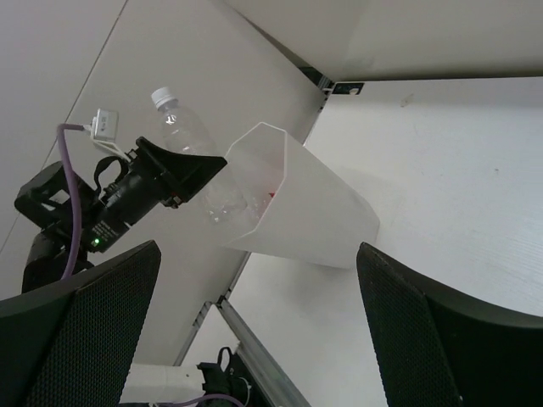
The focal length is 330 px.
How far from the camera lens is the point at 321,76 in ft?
3.18

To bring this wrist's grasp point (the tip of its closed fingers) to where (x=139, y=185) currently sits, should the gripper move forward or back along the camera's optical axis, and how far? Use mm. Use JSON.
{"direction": "forward", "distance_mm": 280}

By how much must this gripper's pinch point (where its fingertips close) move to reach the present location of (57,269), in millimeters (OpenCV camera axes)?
(-256, 58, 253)

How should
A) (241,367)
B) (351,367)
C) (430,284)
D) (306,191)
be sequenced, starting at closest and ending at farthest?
(430,284) → (306,191) → (351,367) → (241,367)

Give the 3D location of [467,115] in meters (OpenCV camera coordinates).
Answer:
(0.359, -0.170, 0.601)

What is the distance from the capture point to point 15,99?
0.62 meters

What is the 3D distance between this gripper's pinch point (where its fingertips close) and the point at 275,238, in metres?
0.36

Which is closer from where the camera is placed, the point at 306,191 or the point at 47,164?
the point at 306,191

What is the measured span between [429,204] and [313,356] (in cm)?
37.6

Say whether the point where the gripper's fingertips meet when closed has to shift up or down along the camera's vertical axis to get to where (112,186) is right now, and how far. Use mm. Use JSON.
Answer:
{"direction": "up", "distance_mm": 46}

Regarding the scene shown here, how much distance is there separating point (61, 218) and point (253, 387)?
58.5cm

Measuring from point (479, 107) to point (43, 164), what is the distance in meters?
0.86

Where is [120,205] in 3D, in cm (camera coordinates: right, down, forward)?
(-19.4, -0.4, 42.6)

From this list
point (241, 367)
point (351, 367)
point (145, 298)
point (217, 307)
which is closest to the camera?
point (145, 298)

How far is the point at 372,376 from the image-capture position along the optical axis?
56.5 centimetres

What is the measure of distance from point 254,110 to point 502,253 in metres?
0.66

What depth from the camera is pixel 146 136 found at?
2.538ft

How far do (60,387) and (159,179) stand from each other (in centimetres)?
37.1

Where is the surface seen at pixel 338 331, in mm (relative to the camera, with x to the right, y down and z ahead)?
(132, 242, 649)

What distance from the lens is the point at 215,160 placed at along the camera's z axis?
1.525 feet

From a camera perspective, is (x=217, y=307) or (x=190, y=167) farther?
(x=217, y=307)

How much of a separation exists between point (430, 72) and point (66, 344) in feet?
2.58

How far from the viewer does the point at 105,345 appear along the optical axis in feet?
0.33

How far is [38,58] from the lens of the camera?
621mm

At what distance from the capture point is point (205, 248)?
971mm

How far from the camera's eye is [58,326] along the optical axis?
0.260ft

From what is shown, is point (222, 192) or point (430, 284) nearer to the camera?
point (430, 284)
